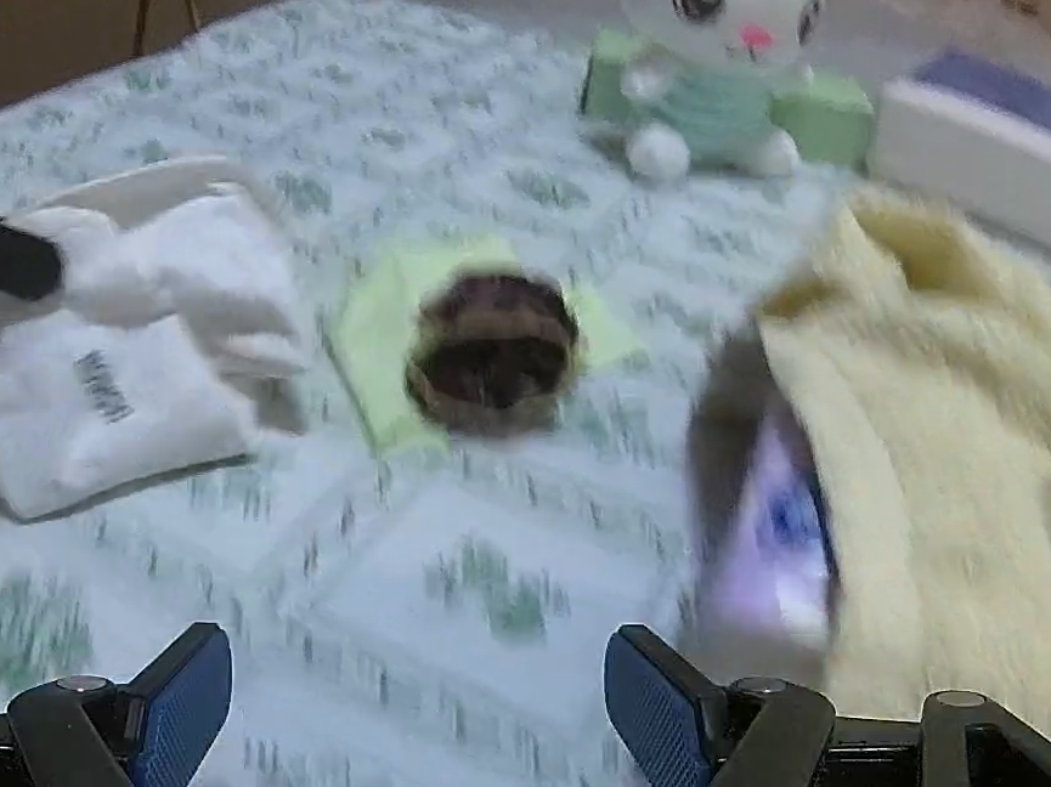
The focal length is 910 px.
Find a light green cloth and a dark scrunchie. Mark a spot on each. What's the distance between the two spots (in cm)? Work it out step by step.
Light green cloth: pixel (379, 327), depth: about 33.6 cm
Dark scrunchie: pixel (495, 351), depth: about 28.4 cm
Offset across the image: about 4.0 cm
Depth offset = 33.6 - 28.4 = 5.2 cm
Distance = sqrt(offset across the image^2 + depth offset^2) = sqrt(4.0^2 + 5.2^2) = 6.6 cm
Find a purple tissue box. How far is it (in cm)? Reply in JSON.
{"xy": [774, 521], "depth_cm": 17.9}
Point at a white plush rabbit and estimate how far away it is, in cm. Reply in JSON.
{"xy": [732, 35], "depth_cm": 41.8}
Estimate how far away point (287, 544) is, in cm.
25.5
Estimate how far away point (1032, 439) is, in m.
0.17
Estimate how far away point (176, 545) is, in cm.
25.2
